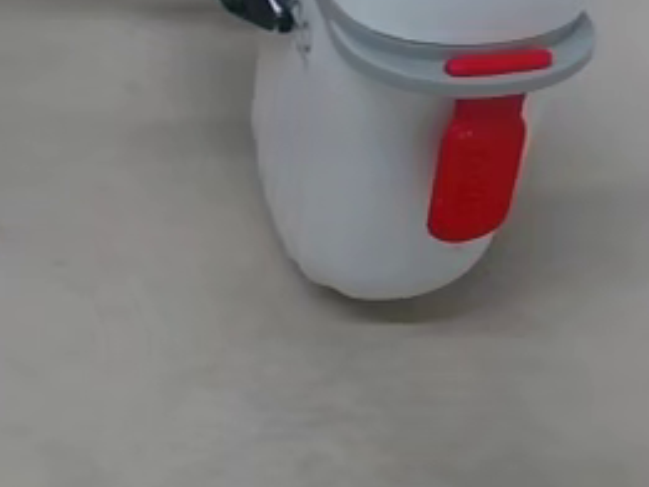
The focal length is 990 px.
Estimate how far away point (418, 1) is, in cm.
14.5
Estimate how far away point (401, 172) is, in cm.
17.0
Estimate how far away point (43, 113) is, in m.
0.24
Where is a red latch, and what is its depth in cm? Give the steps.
Position in the image: (476, 162)
Edges: (437, 162), (518, 173)
Apparent size = √((518 - 437)² + (173 - 162)²) = 82 px
Actual size ≈ 1.4 cm
Depth = focal length × actual size / apparent size = 990 × 1.4 / 82 = 16.9 cm
